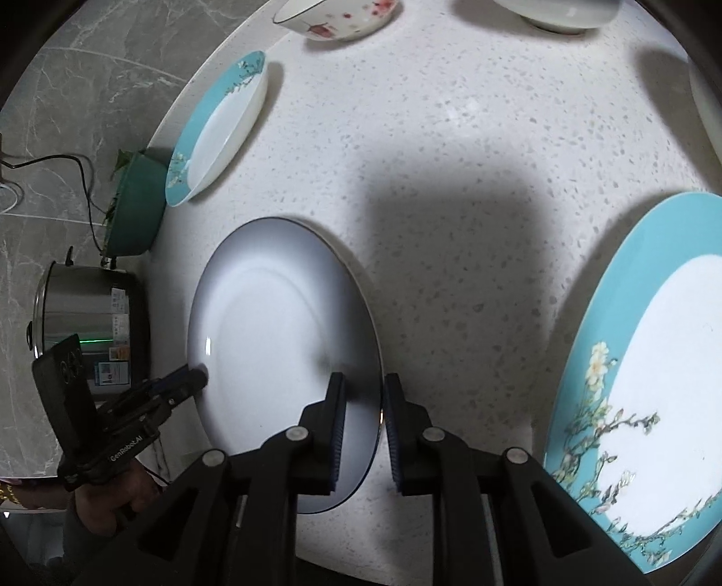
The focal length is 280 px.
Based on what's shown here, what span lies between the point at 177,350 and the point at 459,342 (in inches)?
12.58

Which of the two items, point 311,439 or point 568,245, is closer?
point 311,439

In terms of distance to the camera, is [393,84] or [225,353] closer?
[393,84]

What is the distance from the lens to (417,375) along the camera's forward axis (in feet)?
0.459

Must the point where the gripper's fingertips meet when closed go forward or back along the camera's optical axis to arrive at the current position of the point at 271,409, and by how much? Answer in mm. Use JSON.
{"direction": "forward", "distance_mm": 51}

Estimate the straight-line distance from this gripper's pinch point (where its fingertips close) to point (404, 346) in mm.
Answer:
31

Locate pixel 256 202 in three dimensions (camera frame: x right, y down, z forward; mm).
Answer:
(-94, -96, 216)

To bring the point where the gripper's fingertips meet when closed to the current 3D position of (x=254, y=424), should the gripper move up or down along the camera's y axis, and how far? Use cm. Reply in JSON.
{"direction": "down", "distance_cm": 5.3}

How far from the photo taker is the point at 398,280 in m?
0.149

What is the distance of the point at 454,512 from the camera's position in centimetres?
4.6

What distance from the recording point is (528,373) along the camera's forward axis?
11.2cm

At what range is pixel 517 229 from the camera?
11.9 cm

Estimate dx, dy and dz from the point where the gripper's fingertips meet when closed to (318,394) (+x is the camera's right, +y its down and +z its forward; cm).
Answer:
(-2.7, 1.4, 3.0)

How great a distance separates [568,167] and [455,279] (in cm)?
9.5

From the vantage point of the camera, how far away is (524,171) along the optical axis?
0.116 metres

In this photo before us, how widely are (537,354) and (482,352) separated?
0.028m

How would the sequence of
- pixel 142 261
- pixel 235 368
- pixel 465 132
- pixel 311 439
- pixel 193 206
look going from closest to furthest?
pixel 311 439 < pixel 465 132 < pixel 235 368 < pixel 193 206 < pixel 142 261

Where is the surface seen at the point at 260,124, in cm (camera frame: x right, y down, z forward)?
(-10.8, -19.7, 22.6)

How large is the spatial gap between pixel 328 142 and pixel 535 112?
0.495 feet

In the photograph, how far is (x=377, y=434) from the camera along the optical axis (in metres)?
0.133

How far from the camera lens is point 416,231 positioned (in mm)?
146

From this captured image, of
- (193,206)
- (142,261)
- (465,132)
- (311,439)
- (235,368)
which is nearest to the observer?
(311,439)

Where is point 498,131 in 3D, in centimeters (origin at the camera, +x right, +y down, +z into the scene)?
(8.1, -10.8, 12.4)

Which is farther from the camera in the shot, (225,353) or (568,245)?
(225,353)

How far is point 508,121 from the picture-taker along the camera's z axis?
4.72 inches

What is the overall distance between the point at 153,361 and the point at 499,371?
451mm

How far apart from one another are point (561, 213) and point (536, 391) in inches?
3.55
